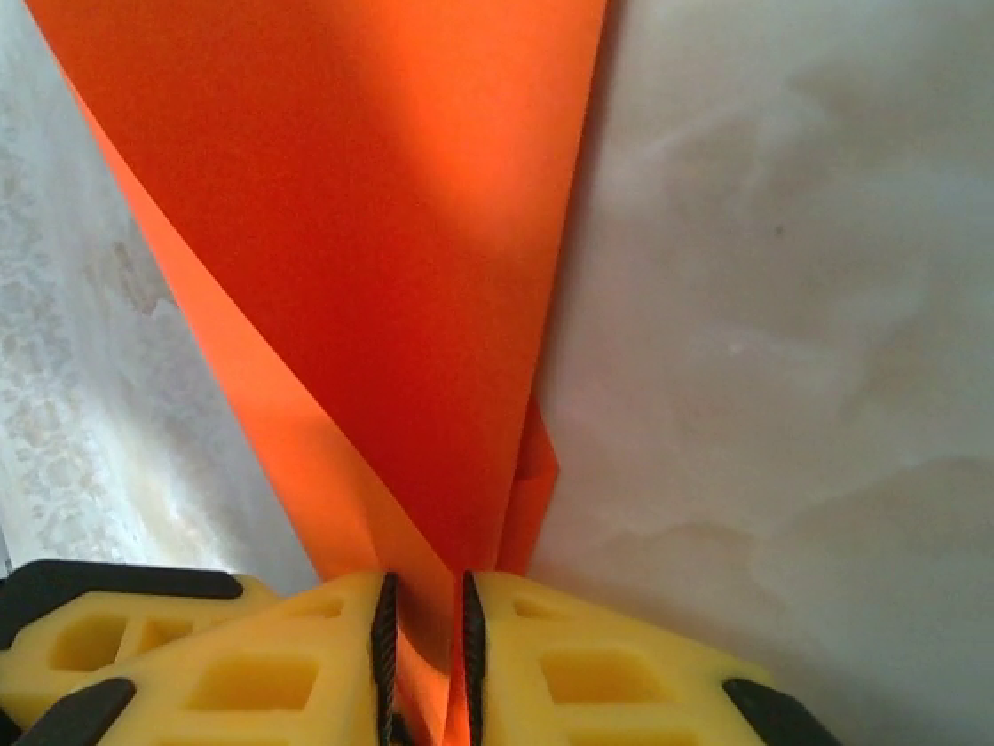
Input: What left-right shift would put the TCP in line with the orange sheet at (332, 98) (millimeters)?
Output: 13 millimeters left
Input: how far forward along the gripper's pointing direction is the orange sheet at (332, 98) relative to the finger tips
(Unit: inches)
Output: 1.1 inches
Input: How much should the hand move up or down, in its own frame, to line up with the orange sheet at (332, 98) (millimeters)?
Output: 61 millimeters up
